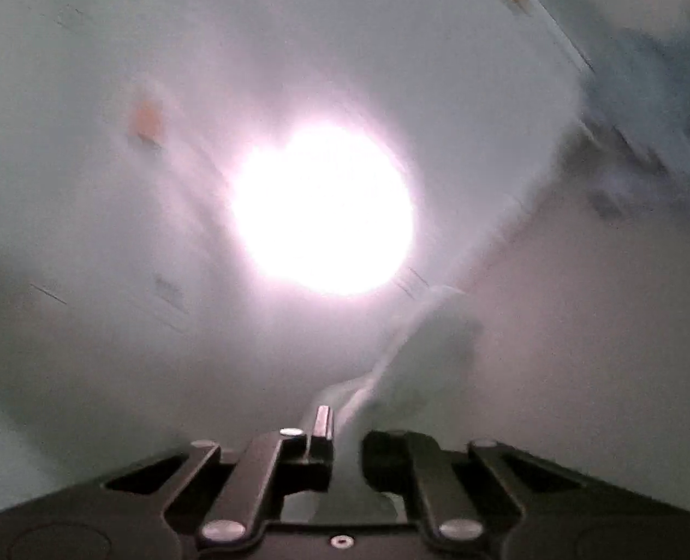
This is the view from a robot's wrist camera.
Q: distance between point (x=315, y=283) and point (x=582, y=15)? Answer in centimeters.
57.3 centimeters.
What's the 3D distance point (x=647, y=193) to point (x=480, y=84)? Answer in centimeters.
26.6 centimeters.
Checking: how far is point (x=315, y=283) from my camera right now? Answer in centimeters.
50.5 centimeters.
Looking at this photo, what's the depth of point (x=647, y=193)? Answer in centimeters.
29.2 centimeters.
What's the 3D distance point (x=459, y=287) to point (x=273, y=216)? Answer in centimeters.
25.2 centimeters.
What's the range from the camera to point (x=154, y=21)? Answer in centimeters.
37.7 centimeters.
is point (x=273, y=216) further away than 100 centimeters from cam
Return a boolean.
False
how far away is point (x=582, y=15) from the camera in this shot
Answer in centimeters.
43.5 centimeters.
